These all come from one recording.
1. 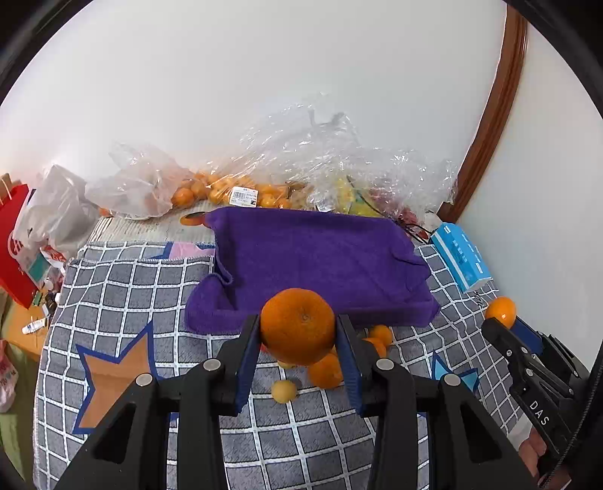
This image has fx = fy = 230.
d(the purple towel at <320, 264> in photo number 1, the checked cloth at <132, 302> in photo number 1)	0.296 meters
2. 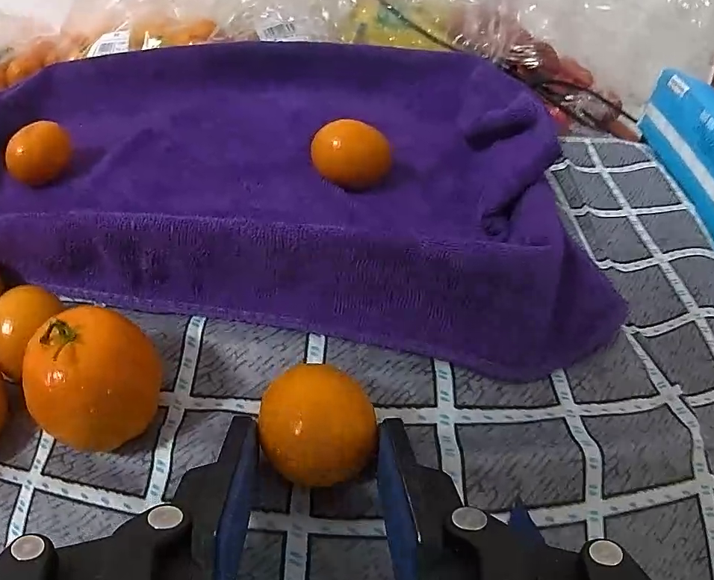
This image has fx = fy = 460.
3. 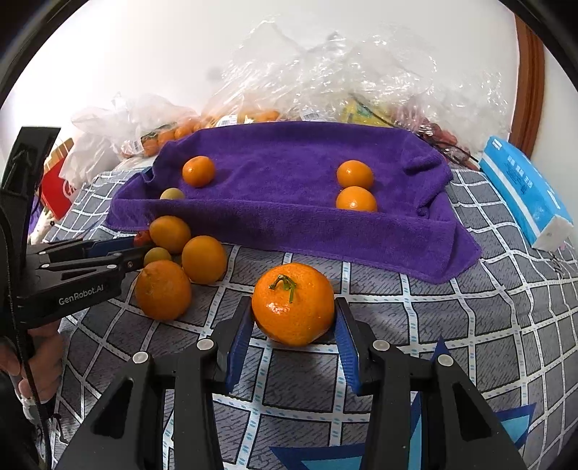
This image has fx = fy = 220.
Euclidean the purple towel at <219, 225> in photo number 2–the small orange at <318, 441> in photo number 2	0.075 meters
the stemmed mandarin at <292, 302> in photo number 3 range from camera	0.098 meters
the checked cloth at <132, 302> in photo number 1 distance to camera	0.261 meters
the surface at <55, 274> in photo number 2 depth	0.151 meters
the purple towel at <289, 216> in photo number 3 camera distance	0.150 meters
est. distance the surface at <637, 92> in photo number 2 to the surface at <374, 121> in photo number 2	0.291 meters
